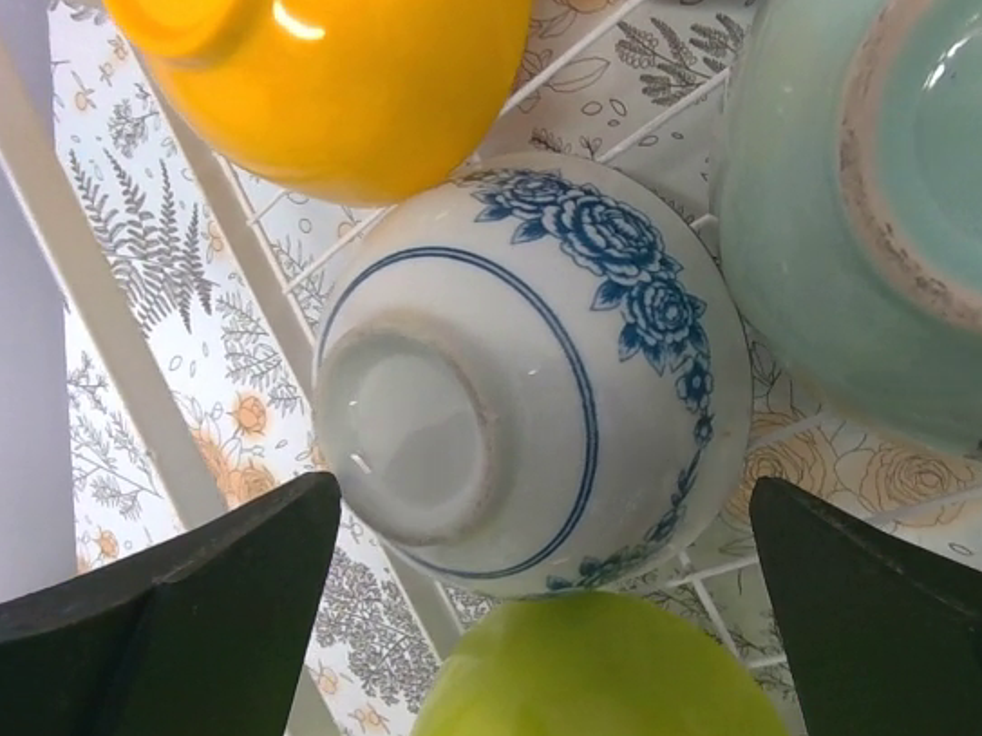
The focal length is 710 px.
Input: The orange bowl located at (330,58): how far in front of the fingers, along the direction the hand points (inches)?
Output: It's 2.8 in.
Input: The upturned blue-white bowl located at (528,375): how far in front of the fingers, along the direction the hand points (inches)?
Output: It's 0.4 in.
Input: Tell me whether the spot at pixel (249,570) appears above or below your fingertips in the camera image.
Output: In the camera image, the spot at pixel (249,570) is below the fingertips.
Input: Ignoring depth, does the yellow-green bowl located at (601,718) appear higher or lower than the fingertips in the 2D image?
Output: In the 2D image, the yellow-green bowl located at (601,718) appears lower than the fingertips.
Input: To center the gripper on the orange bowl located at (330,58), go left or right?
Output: Pretty sure it's left.
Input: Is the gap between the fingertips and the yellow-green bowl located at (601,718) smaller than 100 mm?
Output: Yes.
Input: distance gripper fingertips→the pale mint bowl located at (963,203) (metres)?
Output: About 0.092 m.
